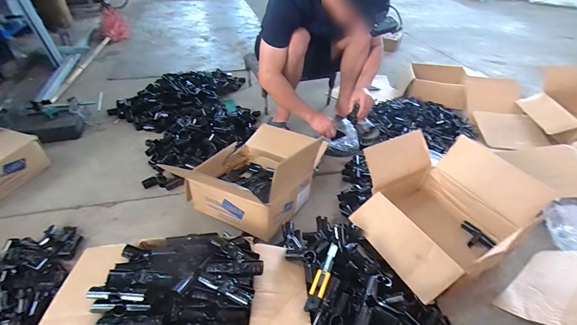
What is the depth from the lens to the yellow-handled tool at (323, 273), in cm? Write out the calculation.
Opposite edges: (334, 243), (309, 311)
Actual size across the view ≈ 18.0 cm
Size in pixels = sqrt((334 - 309)^2 + (311 - 243)^2) = 72 px
Focal length ≈ 290 px
Distance from the camera = focal length * actual size / size in pixels = 290 * 18.0 / 72 = 72.5 cm
